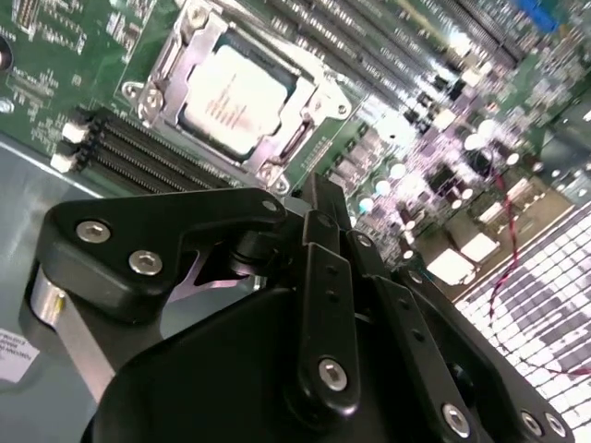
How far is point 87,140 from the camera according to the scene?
189 mm

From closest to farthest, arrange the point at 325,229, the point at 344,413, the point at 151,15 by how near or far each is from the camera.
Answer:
the point at 344,413 < the point at 325,229 < the point at 151,15

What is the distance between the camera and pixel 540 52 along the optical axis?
0.581 ft

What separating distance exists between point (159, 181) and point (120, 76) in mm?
59

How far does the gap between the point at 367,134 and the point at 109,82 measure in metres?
0.137

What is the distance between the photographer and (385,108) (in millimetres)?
192

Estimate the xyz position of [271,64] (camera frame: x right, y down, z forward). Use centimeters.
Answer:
(-1.1, -7.5, 17.8)

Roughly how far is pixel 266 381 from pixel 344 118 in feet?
0.514

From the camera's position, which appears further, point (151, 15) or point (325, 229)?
point (151, 15)

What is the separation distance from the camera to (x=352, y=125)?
0.197 meters

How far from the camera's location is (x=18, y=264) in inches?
6.20

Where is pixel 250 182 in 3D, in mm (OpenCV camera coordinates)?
(-26, -21, 216)

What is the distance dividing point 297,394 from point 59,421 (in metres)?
0.114

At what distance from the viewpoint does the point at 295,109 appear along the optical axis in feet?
0.612

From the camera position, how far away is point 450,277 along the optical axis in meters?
0.214

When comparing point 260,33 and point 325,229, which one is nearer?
point 325,229

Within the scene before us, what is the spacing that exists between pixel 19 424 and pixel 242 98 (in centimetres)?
15.7

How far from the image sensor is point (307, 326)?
0.072 metres

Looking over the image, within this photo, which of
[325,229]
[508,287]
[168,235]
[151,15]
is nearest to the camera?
[168,235]

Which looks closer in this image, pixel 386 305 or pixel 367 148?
pixel 386 305

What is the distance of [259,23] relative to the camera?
170 mm

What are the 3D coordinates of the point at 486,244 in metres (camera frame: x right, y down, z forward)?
(0.107, 0.014, 0.203)

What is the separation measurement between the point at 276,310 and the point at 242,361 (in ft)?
0.057
